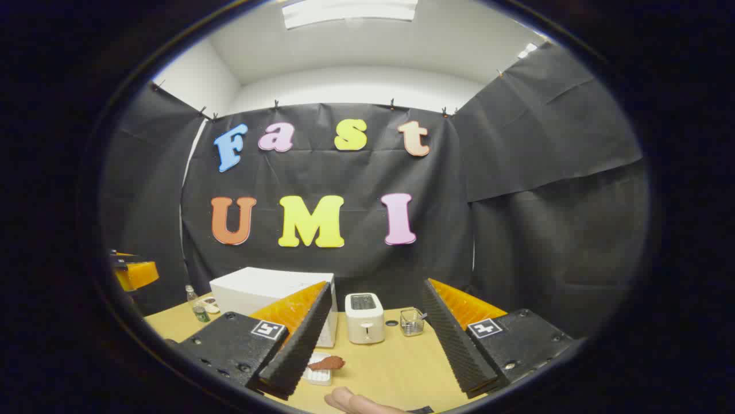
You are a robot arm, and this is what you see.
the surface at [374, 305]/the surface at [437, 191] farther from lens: surface at [437, 191]
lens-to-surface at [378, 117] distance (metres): 1.108
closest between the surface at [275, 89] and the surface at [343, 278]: surface at [343, 278]
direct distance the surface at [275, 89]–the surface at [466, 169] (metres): 1.751
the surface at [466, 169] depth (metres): 0.999
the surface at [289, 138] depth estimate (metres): 0.992
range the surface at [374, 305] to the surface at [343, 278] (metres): 0.340
